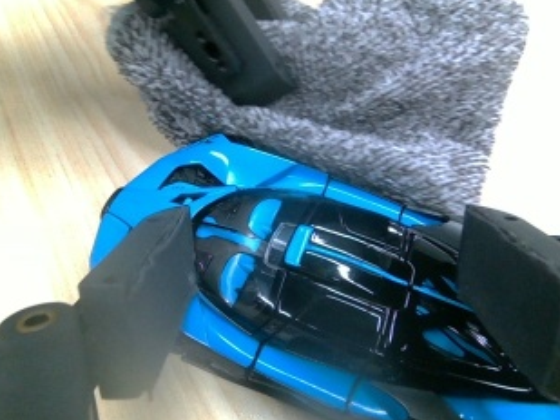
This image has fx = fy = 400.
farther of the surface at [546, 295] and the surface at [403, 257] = The surface at [403, 257]
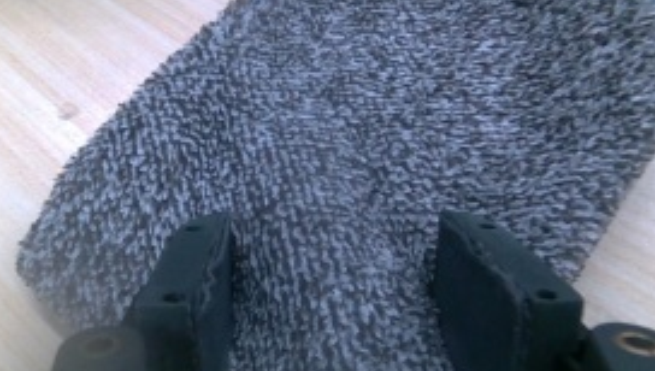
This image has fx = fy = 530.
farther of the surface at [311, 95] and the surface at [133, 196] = The surface at [311, 95]
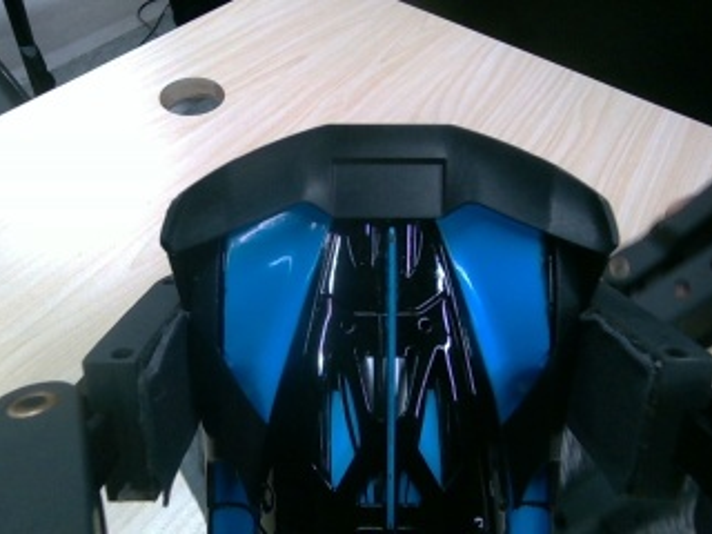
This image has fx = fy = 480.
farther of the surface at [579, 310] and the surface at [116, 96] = The surface at [116, 96]
